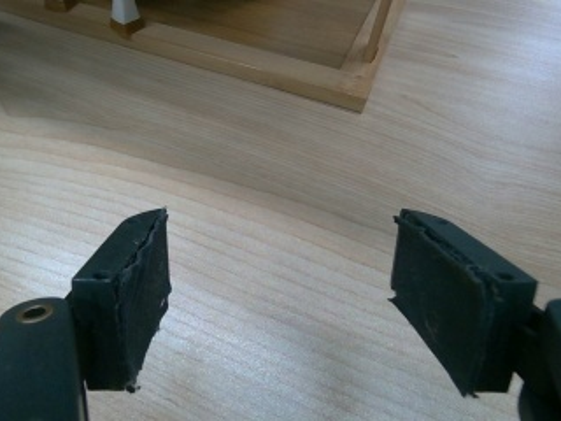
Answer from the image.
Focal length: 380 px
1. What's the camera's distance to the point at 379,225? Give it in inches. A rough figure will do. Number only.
7
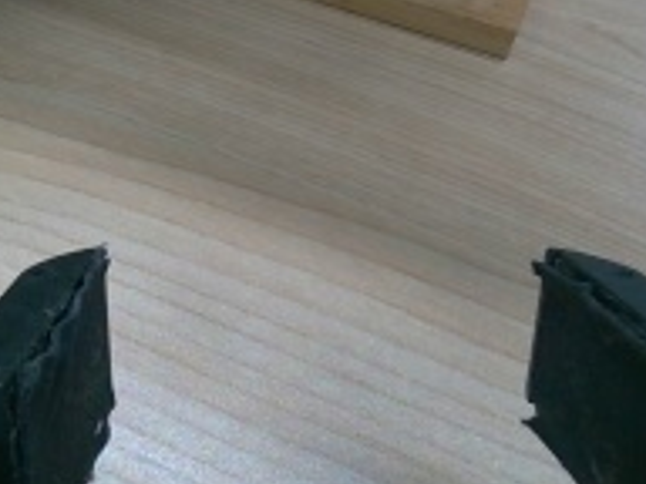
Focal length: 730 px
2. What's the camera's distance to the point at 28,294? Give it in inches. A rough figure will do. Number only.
3
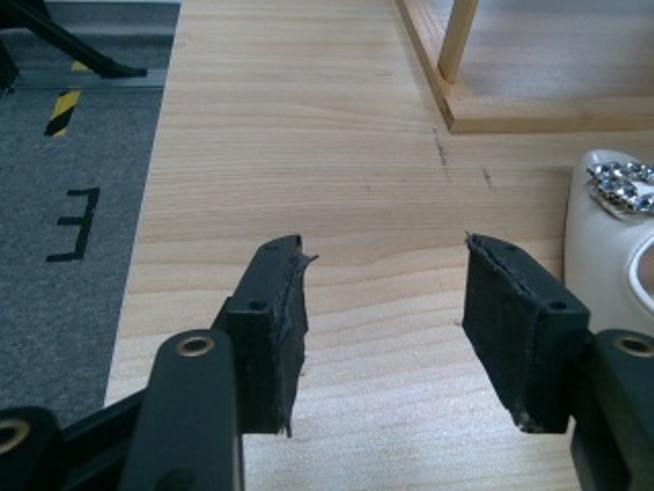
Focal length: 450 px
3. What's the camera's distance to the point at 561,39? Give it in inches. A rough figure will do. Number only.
12
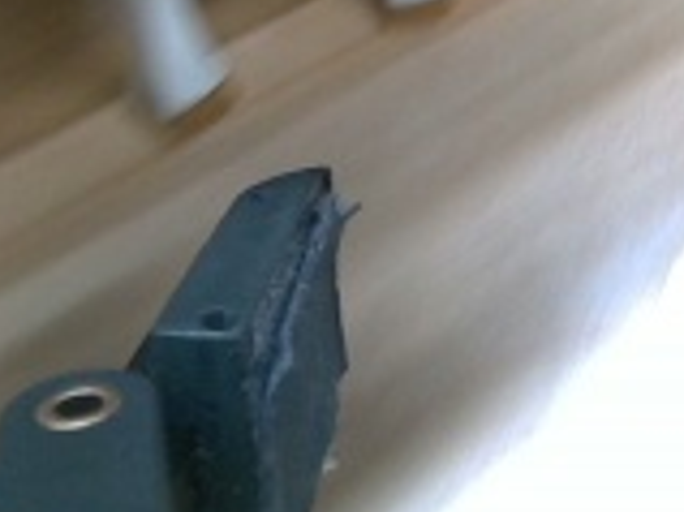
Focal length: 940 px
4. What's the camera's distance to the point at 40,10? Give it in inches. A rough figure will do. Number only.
9
